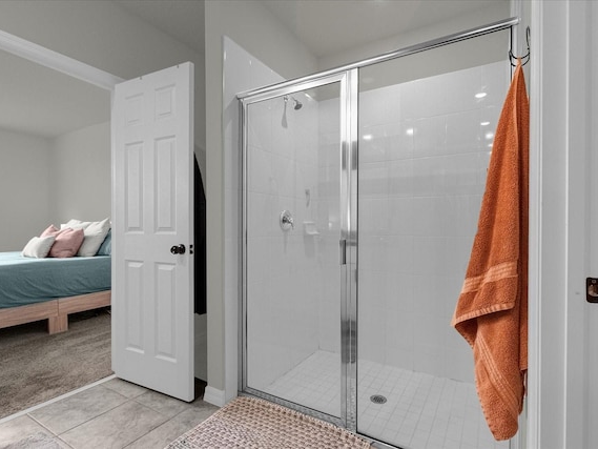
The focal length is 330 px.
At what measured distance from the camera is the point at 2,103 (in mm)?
4664

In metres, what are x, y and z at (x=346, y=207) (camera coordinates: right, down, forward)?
(0.25, -0.09, 1.73)

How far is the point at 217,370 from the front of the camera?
6.53ft

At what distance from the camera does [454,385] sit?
210 cm

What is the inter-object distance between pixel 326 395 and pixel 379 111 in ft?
6.31

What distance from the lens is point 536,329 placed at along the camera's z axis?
648 mm

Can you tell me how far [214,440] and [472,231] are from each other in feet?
6.18

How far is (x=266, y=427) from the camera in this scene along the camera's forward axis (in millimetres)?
1696

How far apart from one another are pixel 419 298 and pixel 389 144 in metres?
1.11

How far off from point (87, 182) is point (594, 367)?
259 inches

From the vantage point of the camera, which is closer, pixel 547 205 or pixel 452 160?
pixel 547 205

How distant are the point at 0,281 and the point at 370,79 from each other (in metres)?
3.70

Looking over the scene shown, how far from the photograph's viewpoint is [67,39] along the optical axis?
2058mm

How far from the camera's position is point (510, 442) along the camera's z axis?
1372 mm

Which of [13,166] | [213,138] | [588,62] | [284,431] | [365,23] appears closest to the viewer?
[588,62]

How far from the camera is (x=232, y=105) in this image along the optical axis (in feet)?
6.65

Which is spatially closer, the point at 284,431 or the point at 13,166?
the point at 284,431

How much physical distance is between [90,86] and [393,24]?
374cm

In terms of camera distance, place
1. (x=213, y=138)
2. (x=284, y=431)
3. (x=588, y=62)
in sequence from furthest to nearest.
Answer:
1. (x=213, y=138)
2. (x=284, y=431)
3. (x=588, y=62)

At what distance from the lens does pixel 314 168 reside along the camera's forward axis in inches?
92.4

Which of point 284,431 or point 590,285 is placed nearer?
point 590,285

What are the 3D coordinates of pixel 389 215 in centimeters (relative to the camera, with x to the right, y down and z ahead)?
(65, -7, 234)

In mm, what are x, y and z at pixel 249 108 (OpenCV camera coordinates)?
(-304, -720, 2068)
